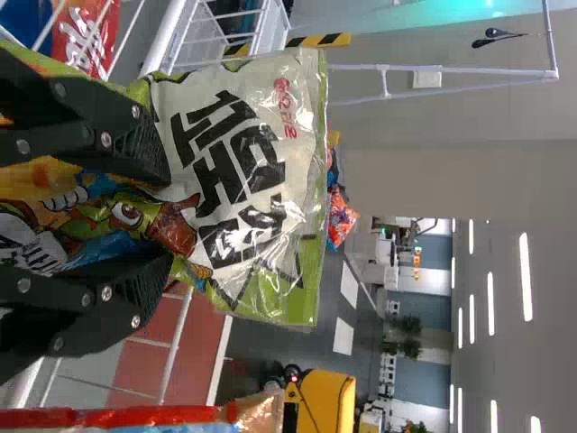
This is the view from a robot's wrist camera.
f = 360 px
Input: In terms of depth, which comes first from the camera: point (487, 167) or point (261, 159)?
Output: Point (261, 159)
Input: How far is point (504, 139) located from point (533, 113)?
Output: 0.5 ft
Input: Can you tell me whether point (226, 52) or point (446, 145) is closer to the camera?
Output: Point (446, 145)
Input: How far is point (533, 113) from me, looking through this camera?
Output: 4.3 ft
Input: Could you estimate how far point (504, 139) is from the camera?
Output: 4.3 ft
Input: Let me check the distance from point (226, 52) to point (261, 159).
Output: 6.9 ft
Input: Camera-to-point (537, 105) range?
Output: 4.3 ft
